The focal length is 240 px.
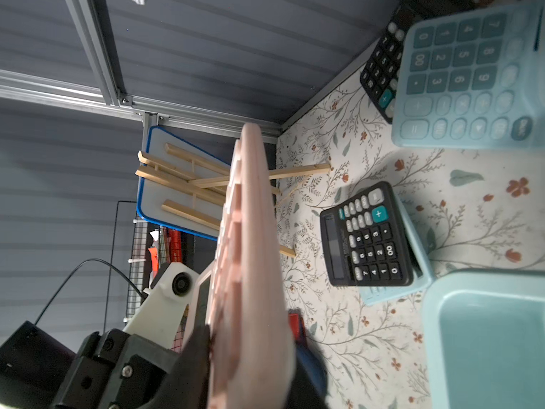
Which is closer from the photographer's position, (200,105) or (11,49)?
(11,49)

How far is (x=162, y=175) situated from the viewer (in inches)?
15.83

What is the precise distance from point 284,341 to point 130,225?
612 millimetres

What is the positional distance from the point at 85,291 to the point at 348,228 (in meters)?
0.576

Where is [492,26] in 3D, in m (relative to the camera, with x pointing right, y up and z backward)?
(0.193, 0.148, -0.241)

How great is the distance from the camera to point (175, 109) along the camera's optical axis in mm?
611

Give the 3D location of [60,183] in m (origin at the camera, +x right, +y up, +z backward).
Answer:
(-0.500, 0.045, -0.502)

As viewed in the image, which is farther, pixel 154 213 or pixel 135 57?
pixel 135 57

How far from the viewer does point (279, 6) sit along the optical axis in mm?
372

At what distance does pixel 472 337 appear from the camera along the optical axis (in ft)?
0.573

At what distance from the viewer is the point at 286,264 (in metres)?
0.645

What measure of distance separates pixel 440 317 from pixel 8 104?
2.700 ft

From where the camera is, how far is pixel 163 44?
421mm

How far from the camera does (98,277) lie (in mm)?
515

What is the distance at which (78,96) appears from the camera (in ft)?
1.696

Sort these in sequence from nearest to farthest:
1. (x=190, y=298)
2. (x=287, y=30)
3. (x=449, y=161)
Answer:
1. (x=190, y=298)
2. (x=449, y=161)
3. (x=287, y=30)

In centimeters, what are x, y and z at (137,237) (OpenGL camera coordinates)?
(-32.9, -7.4, -54.6)

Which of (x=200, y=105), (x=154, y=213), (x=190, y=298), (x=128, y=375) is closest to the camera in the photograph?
(x=128, y=375)

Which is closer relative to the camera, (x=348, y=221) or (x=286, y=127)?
(x=348, y=221)

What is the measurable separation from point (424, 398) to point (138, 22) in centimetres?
65.0

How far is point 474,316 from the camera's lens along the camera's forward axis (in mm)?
173

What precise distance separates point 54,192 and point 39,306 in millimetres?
238

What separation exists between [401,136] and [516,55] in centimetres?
9.8
